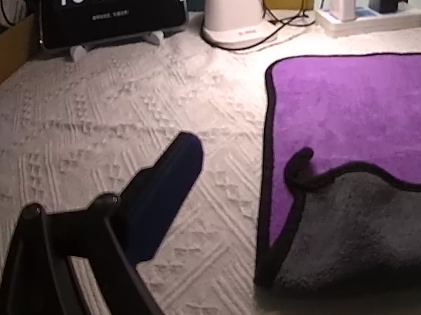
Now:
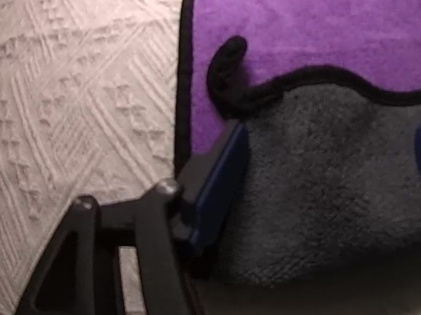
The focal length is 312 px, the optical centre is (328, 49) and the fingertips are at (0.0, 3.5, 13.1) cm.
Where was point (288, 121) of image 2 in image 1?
[337, 193]
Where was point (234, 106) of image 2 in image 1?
[302, 186]
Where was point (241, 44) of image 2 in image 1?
[309, 152]
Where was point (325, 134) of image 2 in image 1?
[359, 197]
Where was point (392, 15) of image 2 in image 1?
[417, 133]
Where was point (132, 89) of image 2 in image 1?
[228, 174]
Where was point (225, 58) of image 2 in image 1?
[298, 160]
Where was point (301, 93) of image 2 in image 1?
[346, 177]
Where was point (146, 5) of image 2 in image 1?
[237, 121]
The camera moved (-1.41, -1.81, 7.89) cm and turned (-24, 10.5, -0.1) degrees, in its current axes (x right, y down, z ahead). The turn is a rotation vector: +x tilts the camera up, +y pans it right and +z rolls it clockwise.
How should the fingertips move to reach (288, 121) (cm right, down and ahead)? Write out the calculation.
Match in image 1: (337, 193)
Lens distortion: too large to triangulate
Depth by eye ≈ 11.3 cm
Right of the camera = (x − centre x) × depth ÷ focal length = (288 − 328) × 11.3 ÷ 312 = -1.4 cm
Down from the camera = (y − centre y) × depth ÷ focal length = (121 − 49) × 11.3 ÷ 312 = 2.6 cm
From the fingertips = (right, down, depth) − fingertips = (-1.4, 2.6, 11.3) − (0.0, 3.5, 13.1) = (-1.4, -0.9, -1.8) cm
Between the fingers? maybe
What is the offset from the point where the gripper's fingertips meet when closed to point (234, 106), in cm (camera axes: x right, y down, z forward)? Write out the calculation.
Match in image 1: (302, 186)
Lens distortion: too large to triangulate
Depth by eye ≈ 12.7 cm
Right of the camera ≈ -4.0 cm
Down from the camera ≈ 2.5 cm
From the fingertips = (right, down, depth) − fingertips = (-4.0, 2.5, 12.7) − (0.0, 3.5, 13.1) = (-4.0, -1.0, -0.4) cm
Between the fingers? maybe
